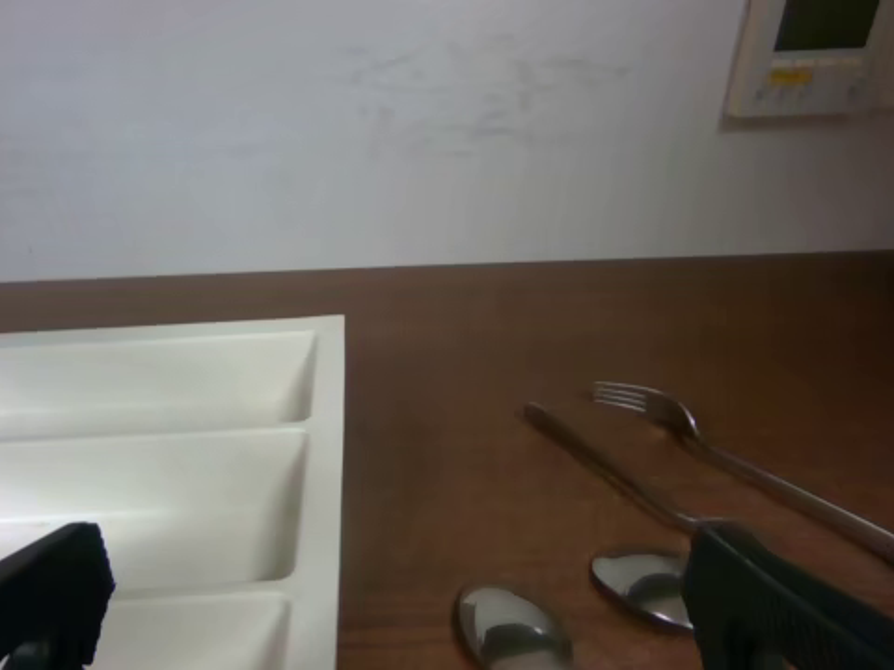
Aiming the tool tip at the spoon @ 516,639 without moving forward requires 5.5 cm right and 16.1 cm down.
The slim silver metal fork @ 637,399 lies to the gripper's right.
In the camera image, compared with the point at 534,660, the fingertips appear higher.
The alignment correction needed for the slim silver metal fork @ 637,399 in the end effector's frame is 16.7 cm right and 14.0 cm down.
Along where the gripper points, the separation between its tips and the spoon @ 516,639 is 11.3 cm.
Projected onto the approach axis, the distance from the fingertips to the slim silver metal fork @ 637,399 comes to 28.4 cm.
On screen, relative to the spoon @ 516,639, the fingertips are higher.
